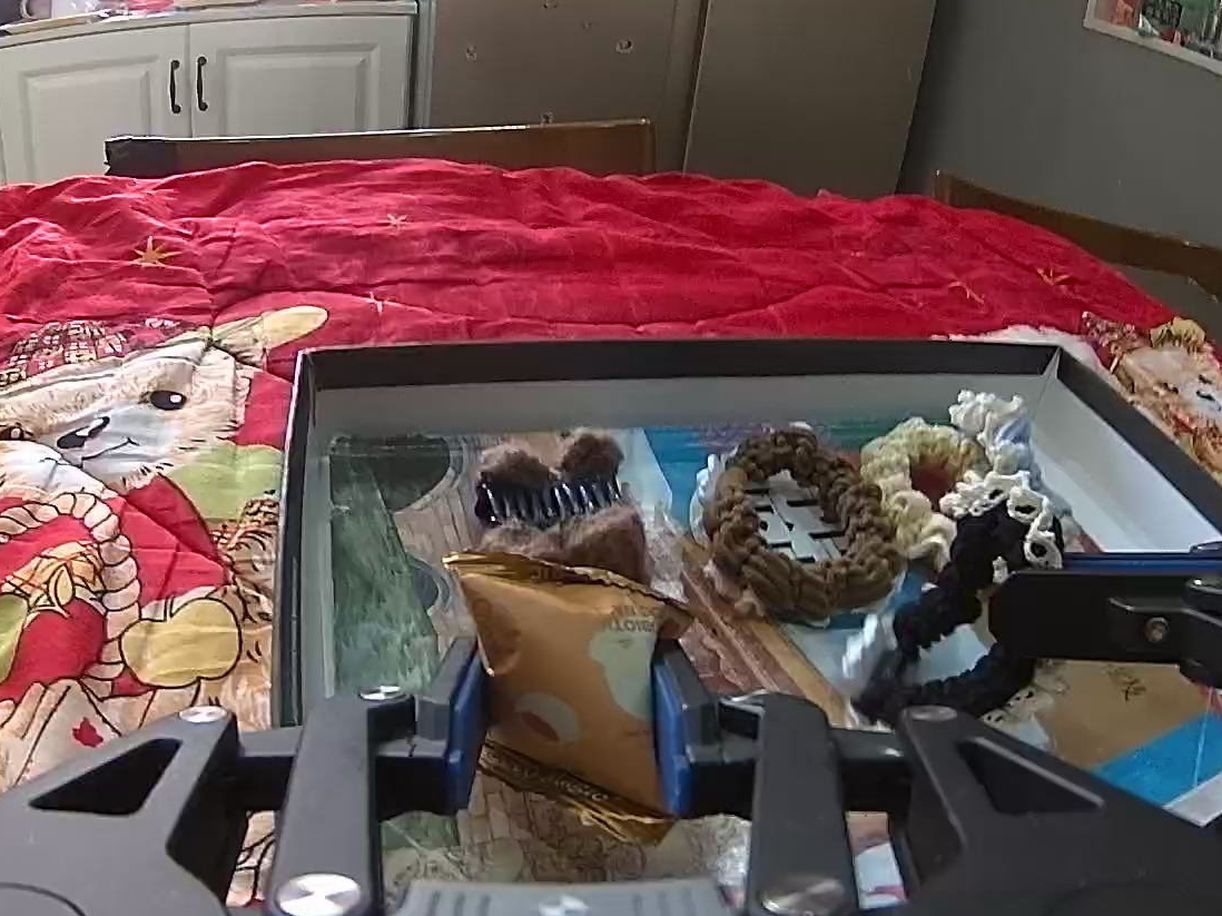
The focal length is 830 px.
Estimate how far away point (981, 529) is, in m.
0.17
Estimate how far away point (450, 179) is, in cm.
48.1
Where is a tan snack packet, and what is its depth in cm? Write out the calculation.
Position in the image: (564, 637)
Edge pixels: (544, 763), (570, 566)
Apparent size = √((570 - 544)² + (763 - 566)²) = 199 px
Physical size ≈ 3.6 cm
Depth = focal length × physical size / apparent size = 830 × 3.6 / 199 = 15.0 cm
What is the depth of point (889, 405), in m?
0.31
